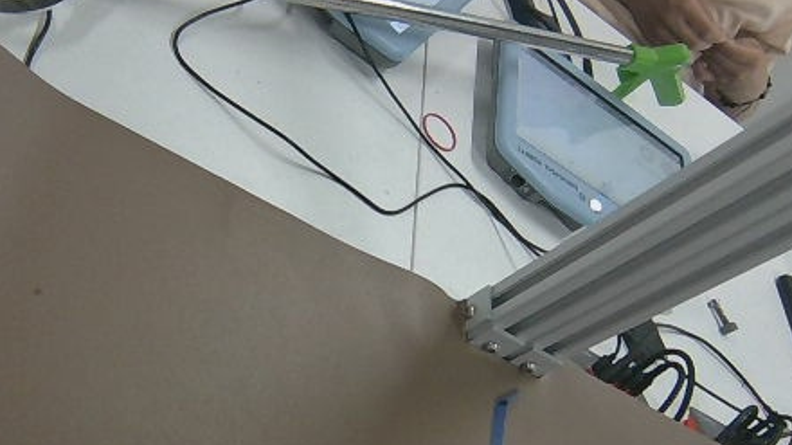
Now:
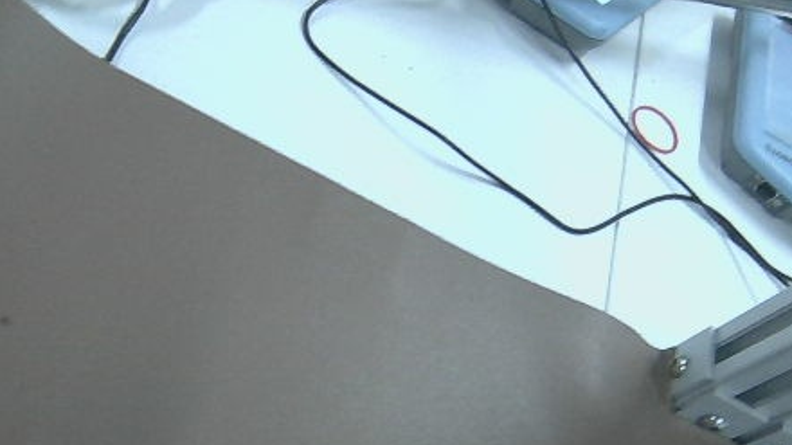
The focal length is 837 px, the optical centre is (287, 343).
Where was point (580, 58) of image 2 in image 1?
[382, 74]
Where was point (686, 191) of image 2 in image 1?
[463, 181]
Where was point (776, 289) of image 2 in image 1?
[528, 255]
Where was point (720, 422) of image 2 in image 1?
[496, 346]
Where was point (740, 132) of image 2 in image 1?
[499, 135]
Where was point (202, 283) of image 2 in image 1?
[160, 261]
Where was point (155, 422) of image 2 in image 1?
[144, 358]
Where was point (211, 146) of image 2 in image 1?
[152, 160]
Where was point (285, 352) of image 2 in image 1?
[220, 308]
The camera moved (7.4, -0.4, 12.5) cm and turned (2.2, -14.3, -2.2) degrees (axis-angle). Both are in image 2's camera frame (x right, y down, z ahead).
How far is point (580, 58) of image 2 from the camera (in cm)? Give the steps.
Match in image 1: (382, 74)
Lens distortion: small
Corrected for the turn = (382, 74) rotated by (-2.2, 14.3, 2.2) degrees = (613, 101)
Parallax in y = 101 - 58 = 43 px
Pixels from centre = 101 - 343 = -242 px
Depth = (focal length * move down - pixels from centre * move ahead) / parallax = (837 * (-0.4) - (-242) * 12.5) / 43 = (-334.8 - (-3025)) / 43 = 2690.2 / 43 = 62.6 cm
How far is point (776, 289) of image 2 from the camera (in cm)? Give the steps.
Match in image 1: (528, 255)
Lens distortion: small
Corrected for the turn = (528, 255) rotated by (-2.2, 14.3, 2.2) degrees = (779, 294)
Parallax in y = 294 - 289 = 5 px, too small to triangulate
Depth ~ 58.1 cm
